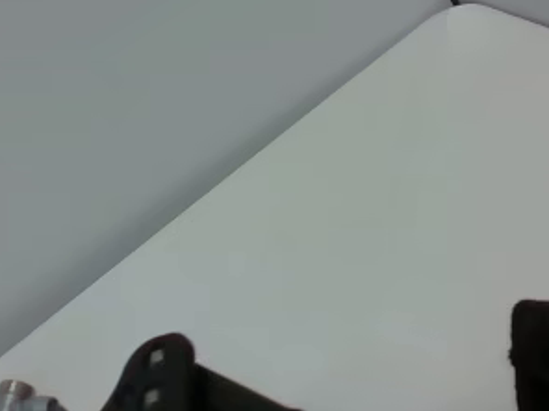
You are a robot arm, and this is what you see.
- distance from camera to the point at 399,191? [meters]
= 0.608
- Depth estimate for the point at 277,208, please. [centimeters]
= 64.6
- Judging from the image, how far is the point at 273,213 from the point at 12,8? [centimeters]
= 18.6
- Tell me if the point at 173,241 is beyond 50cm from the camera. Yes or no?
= Yes
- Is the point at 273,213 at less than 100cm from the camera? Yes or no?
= Yes
